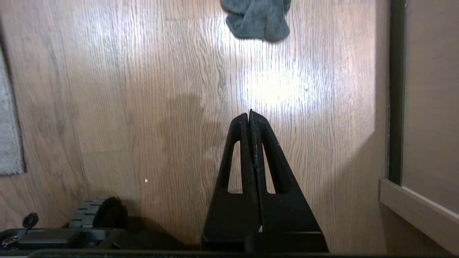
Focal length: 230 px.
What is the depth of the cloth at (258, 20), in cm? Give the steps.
True size ≈ 13.4 cm
Edges: (226, 20), (285, 20)
Size in pixels = 285 - 226 = 59 px
Depth = focal length × true size / size in pixels = 230 × 13.4 / 59 = 52.2 cm
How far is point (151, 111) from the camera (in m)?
0.56
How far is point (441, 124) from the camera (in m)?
0.40
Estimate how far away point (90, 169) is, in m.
0.58
